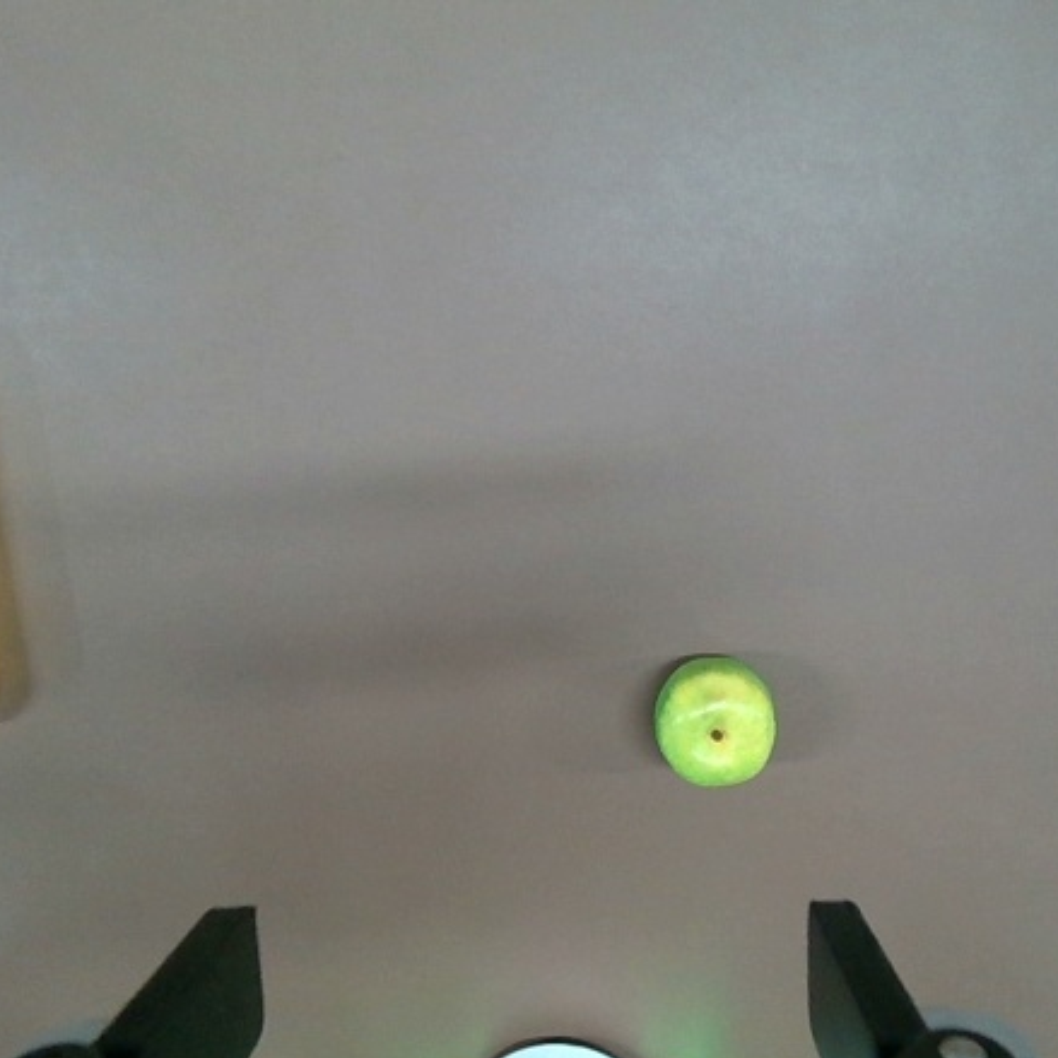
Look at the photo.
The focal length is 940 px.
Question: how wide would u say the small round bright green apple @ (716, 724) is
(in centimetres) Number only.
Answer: 7.3

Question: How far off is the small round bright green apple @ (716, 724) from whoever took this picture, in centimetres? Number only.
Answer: 57.4

